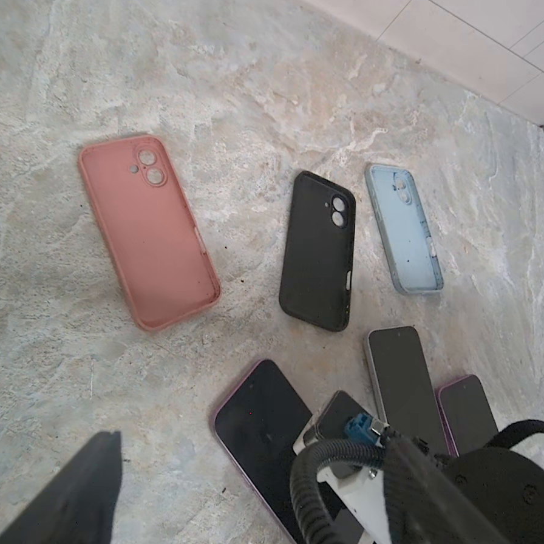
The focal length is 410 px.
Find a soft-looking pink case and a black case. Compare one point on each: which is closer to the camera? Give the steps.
Soft-looking pink case: at (146, 221), depth ~ 33.5 cm
Black case: at (320, 244), depth ~ 41.2 cm
Compare the depths: 33.5 < 41.2
Answer: soft-looking pink case
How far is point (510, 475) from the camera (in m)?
0.15
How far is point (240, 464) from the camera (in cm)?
29.7
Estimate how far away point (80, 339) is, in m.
0.28
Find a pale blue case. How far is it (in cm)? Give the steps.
Location: (401, 219)
Edge pixels: (386, 165), (421, 292)
Apparent size = sqrt((421 - 386)**2 + (292 - 165)**2) = 132 px
Physical size ~ 15.1 cm
Depth = focal length * physical size / apparent size = 410 * 15.1 / 132 = 46.9 cm
